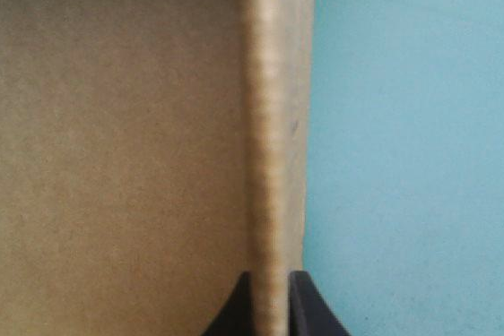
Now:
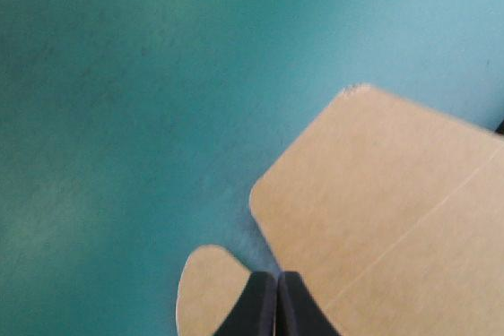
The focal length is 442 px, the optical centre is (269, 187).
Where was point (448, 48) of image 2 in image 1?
[464, 209]
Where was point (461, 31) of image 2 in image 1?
[474, 186]
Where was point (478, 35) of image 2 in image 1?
[495, 188]
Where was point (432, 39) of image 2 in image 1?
[442, 200]
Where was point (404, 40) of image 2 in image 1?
[408, 205]
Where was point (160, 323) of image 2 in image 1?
out of view
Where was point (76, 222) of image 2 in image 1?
out of view
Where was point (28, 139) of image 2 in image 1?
out of view
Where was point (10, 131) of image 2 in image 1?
out of view
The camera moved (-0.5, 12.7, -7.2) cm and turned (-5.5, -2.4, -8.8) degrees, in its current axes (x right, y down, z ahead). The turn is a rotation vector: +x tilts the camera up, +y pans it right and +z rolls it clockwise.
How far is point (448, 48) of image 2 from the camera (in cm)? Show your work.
In image 1: (464, 209)
Lens distortion: small
With the camera's turn undone = (464, 209) rotated by (5.5, 2.4, 8.8) degrees = (483, 198)
Disparity in y = 198 − 48 = 150 px
Pixels from centre = 198 − 187 = 11 px
Depth = (focal length × move down − pixels from centre × move ahead) / disparity = (442 × 12.7 − 11 × (-7.2)) / 150 = (5613.4 − (-79.2)) / 150 = 5692.6 / 150 = 38.0 cm
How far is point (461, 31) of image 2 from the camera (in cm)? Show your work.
In image 1: (474, 186)
Lens distortion: small
With the camera's turn undone = (474, 186) rotated by (5.5, 2.4, 8.8) degrees = (498, 177)
Disparity in y = 177 − 31 = 146 px
Pixels from centre = 177 − 187 = -10 px
Depth = (focal length × move down − pixels from centre × move ahead) / disparity = (442 × 12.7 − (-10) × (-7.2)) / 146 = (5613.4 − 72) / 146 = 5541.4 / 146 = 38.0 cm
